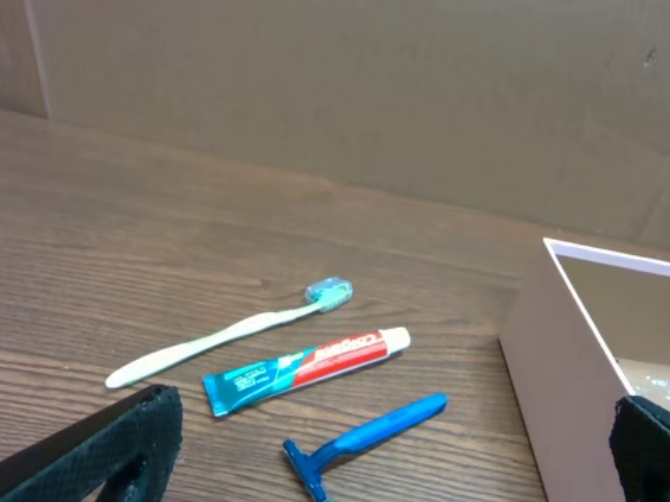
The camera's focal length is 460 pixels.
**Question:** What forward advance puts the fingertips level with the blue handle seen at (416, 412)? (in mm) No need to be exact.
**Answer:** 148 mm

**Question:** For the next grasp on the blue handle seen at (416, 412), shift left or shift right?
**Answer:** right

